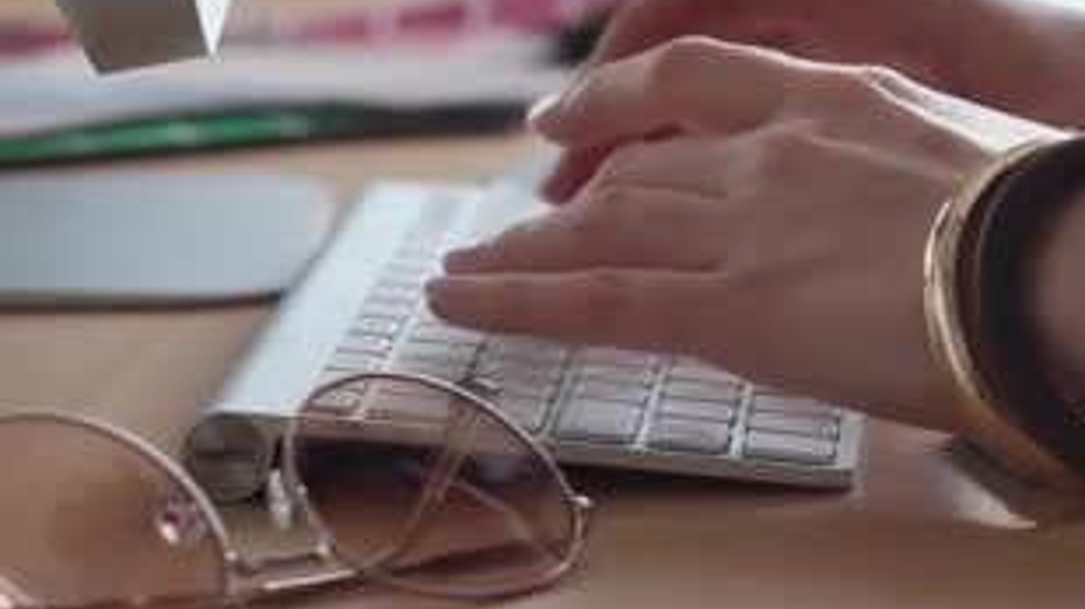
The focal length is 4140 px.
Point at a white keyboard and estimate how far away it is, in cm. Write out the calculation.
Pixel: (509, 372)
Edges: (271, 323), (859, 435)
Size in the image = sqrt((859 - 271)^2 + (435 - 323)^2) = 599 px
True size: about 12.1 cm
Depth = focal length * true size / size in the image = 4140 * 12.1 / 599 = 83.6 cm
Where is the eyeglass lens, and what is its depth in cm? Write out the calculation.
Pixel: (432, 488)
Edges: (295, 425), (572, 554)
Size in the image = sqrt((572 - 295)^2 + (554 - 425)^2) = 306 px
True size: about 5.8 cm
Depth = focal length * true size / size in the image = 4140 * 5.8 / 306 = 78.5 cm
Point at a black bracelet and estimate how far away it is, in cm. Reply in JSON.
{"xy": [1020, 330], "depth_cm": 79.5}
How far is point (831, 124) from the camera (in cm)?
85.6
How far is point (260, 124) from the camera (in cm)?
116.4
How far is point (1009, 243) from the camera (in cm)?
80.2
